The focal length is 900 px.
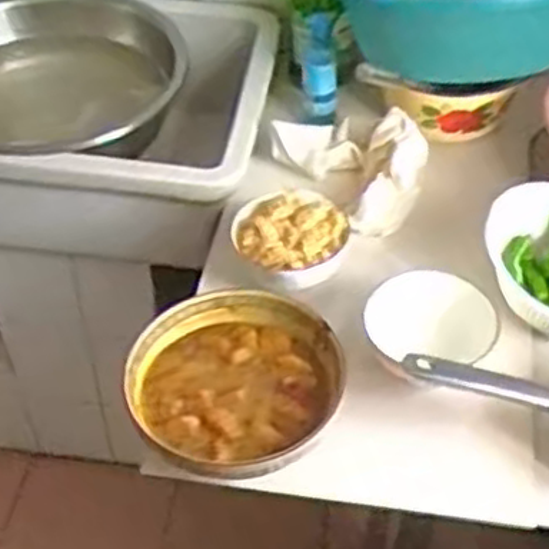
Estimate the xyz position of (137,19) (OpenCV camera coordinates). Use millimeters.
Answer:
(-202, -377, 1352)

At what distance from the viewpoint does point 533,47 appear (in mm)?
1046

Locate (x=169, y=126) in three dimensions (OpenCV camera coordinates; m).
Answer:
(-0.173, -0.244, 1.503)

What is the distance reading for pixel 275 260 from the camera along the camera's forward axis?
3.290 ft

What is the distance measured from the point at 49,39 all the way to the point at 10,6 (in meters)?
0.07

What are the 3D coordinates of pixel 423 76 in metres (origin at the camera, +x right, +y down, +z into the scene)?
(0.180, -0.239, 1.091)

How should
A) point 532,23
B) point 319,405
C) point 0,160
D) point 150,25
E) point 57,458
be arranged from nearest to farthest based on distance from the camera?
point 319,405 < point 532,23 < point 0,160 < point 150,25 < point 57,458

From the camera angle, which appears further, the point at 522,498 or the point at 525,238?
the point at 525,238

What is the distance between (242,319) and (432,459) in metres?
0.25

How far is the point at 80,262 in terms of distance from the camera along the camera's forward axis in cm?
127.4

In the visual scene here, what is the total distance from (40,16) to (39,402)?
0.64 m

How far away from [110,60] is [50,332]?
1.418 feet

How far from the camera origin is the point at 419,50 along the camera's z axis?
3.456 feet

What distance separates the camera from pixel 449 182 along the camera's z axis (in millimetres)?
1213

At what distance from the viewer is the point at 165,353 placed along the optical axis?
0.95m

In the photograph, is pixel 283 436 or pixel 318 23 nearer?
pixel 283 436

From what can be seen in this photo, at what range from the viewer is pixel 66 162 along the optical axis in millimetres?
1114

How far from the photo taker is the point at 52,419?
5.220 ft

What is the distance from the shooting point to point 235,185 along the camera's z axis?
112.3 centimetres

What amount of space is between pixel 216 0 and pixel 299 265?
56.6 centimetres

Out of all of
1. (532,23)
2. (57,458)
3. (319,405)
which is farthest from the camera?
(57,458)

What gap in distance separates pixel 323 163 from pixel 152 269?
0.28 metres

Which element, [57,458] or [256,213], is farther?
[57,458]
